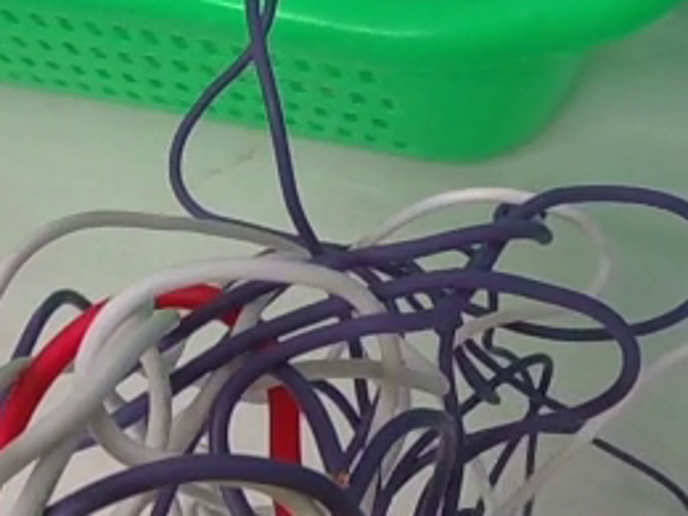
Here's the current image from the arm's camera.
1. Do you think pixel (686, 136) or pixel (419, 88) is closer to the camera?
pixel (419, 88)
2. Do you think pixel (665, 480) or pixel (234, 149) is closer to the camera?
pixel (665, 480)
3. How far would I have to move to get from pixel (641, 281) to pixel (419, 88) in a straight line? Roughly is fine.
77 mm
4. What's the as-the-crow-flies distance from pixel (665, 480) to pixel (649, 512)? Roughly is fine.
8 mm
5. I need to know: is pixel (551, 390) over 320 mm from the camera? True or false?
false
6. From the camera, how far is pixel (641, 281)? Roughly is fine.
255 mm
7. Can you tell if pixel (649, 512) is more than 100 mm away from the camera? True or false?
true
